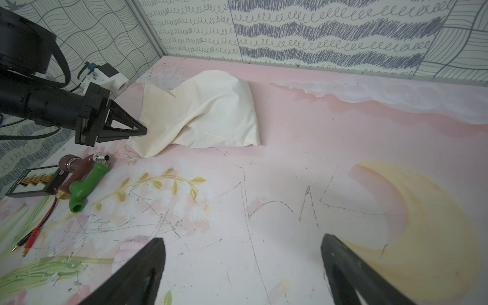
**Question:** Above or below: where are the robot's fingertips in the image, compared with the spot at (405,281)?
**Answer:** above

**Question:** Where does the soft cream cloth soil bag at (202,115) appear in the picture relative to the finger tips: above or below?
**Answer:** above

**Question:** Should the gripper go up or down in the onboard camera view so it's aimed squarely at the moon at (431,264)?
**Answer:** down

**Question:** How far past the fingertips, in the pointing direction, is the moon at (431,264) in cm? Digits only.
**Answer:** 5

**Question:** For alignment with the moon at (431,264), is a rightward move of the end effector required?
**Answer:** yep

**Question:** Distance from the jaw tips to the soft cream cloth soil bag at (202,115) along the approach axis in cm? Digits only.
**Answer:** 27

